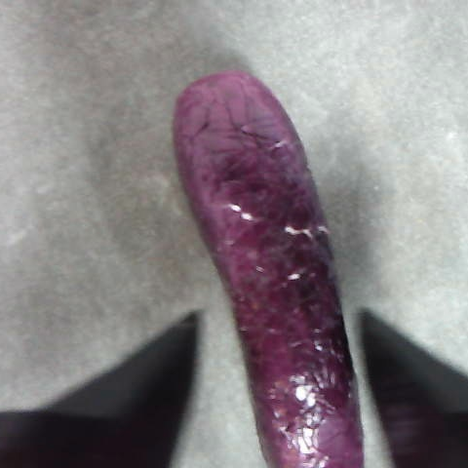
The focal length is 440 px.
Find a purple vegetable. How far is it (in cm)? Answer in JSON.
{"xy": [273, 283], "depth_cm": 11.9}
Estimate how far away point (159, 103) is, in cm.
15.6
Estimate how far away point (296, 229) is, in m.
0.12
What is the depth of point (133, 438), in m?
0.09
